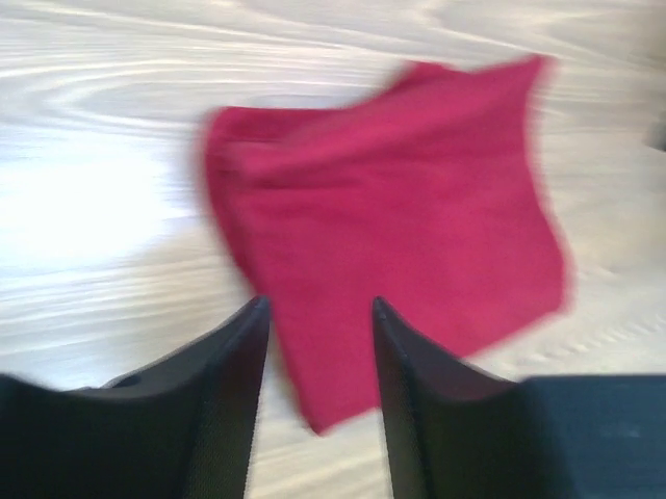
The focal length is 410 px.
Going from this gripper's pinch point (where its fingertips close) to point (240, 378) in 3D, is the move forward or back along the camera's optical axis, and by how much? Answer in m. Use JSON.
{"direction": "back", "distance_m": 0.042}

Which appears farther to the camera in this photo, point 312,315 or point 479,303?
point 479,303

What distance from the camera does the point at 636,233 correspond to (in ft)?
1.31

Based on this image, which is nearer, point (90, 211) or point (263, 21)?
point (90, 211)

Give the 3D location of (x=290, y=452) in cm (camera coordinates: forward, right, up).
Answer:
(27.5, -3.0, -13.5)

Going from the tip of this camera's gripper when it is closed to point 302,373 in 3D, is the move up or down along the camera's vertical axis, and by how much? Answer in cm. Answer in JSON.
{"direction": "down", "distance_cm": 5.6}

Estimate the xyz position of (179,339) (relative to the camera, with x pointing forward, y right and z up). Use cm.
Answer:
(24.5, -9.4, -5.1)

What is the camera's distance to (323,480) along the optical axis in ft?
0.93

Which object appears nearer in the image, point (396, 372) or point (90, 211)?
point (396, 372)

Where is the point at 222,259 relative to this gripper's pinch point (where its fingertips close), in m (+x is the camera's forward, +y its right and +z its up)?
(0.104, -0.064, 0.016)

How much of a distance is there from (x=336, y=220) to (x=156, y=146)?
4.68 inches

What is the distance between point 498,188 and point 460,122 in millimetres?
63

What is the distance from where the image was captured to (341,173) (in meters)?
0.27

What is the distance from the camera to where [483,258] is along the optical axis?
12.63 inches

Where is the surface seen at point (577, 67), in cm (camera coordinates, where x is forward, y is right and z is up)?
(36.0, 21.6, 16.8)

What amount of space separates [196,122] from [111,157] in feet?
0.17

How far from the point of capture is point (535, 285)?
33.8 cm

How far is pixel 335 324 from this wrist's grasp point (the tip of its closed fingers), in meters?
0.12

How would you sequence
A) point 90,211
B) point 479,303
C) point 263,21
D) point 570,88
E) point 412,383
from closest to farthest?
point 412,383 → point 90,211 → point 263,21 → point 479,303 → point 570,88

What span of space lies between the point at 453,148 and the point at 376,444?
0.751 ft

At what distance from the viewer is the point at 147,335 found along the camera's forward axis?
0.783ft

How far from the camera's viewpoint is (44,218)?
0.712ft

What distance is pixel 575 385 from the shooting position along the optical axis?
0.107ft

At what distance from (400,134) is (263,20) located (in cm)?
11.5

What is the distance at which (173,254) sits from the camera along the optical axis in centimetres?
24.2

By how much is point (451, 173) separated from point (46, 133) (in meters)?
0.26

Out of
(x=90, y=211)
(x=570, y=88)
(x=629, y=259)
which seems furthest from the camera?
(x=629, y=259)
